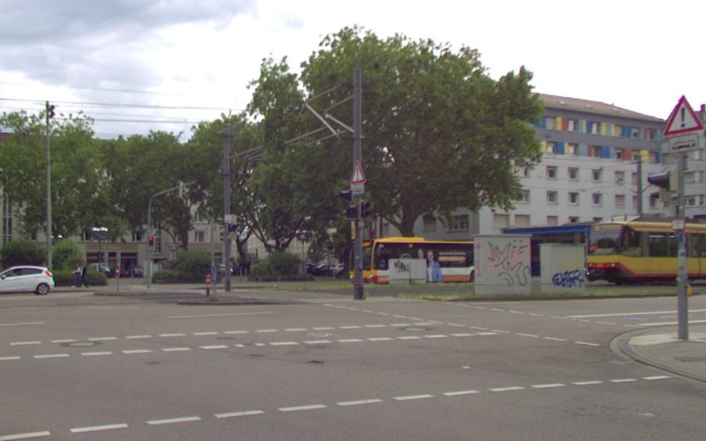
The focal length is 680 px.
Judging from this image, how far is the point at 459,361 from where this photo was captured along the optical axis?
11115 mm

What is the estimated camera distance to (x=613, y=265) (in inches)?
1554

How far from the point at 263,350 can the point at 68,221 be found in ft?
206

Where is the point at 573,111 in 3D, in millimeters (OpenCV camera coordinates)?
(24980, -12173, 86527)

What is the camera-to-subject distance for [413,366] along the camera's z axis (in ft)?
33.6

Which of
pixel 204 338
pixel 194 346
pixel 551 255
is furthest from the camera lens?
pixel 551 255

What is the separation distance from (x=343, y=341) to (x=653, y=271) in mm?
30566

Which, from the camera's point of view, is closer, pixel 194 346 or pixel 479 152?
pixel 194 346

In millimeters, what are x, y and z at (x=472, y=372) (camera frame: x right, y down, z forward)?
(1628, 2091, 9989)

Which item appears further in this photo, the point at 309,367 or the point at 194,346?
the point at 194,346

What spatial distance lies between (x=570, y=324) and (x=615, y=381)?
858cm

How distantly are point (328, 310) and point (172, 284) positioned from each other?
2774 cm

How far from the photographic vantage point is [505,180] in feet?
180

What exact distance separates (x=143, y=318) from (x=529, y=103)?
45091mm

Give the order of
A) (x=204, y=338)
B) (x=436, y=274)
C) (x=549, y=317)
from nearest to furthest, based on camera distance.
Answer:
1. (x=204, y=338)
2. (x=549, y=317)
3. (x=436, y=274)

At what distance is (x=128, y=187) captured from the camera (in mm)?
73804

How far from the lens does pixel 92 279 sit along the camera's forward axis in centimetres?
4235

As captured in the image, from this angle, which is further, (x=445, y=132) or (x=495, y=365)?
(x=445, y=132)

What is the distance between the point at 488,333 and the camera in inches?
606

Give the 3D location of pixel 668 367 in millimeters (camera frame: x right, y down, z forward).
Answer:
(4648, 2173, 11315)

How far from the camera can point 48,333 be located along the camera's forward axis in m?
13.7

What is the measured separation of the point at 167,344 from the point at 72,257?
39782mm

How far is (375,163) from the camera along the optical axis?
176 feet
